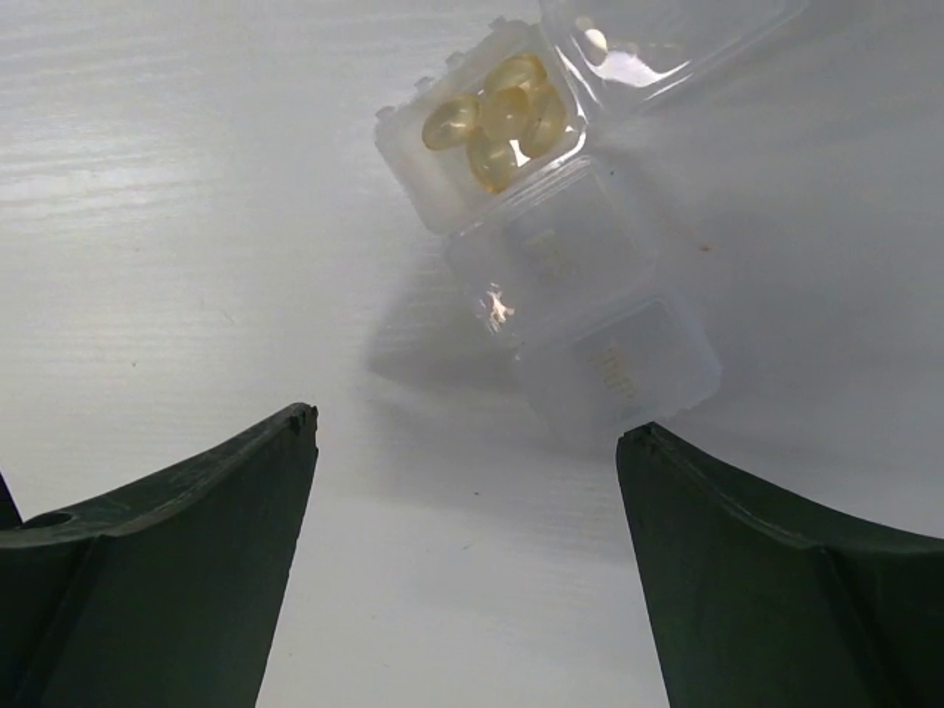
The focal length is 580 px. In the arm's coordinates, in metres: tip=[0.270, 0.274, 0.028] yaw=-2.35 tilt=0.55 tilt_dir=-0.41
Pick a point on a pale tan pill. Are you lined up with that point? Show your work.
Pale tan pill: at (450, 124)
Going straight down, the gripper lands at: (474, 402)
Gap right in the picture ≈ -0.005 m
Gap up in the picture ≈ 0.072 m
Picture right, in the arm's axes = (cos(yaw), sin(yaw)) = (cos(-2.35), sin(-2.35)) = (-0.703, -0.711)
Picture up, in the arm's axes = (-sin(yaw), cos(yaw)) = (0.711, -0.703)
Move = gap right × picture right + gap up × picture up = -0.005 × (-0.703, -0.711) + 0.072 × (0.711, -0.703) = (0.055, -0.047) m
New position = tip + move = (0.270, 0.274) + (0.055, -0.047) = (0.325, 0.227) m
Distance to move = √(0.055² + (-0.047)²) = 0.072 m
Lined up (within 0.02 m)? 0.072 ≥ 0.02, so no
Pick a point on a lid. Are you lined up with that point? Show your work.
Lid: at (630, 50)
Going straight down, the gripper lands at: (474, 402)
Gap right in the picture ≈ 0.034 m
Gap up in the picture ≈ 0.087 m
Picture right, in the arm's axes = (cos(yaw), sin(yaw)) = (cos(-2.35), sin(-2.35)) = (-0.703, -0.711)
Picture up, in the arm's axes = (-sin(yaw), cos(yaw)) = (0.711, -0.703)
Move = gap right × picture right + gap up × picture up = 0.034 × (-0.703, -0.711) + 0.087 × (0.711, -0.703) = (0.038, -0.085) m
New position = tip + move = (0.270, 0.274) + (0.038, -0.085) = (0.308, 0.189) m
Distance to move = √(0.038² + (-0.085)²) = 0.093 m
Lined up (within 0.02 m)? 0.093 ≥ 0.02, so no
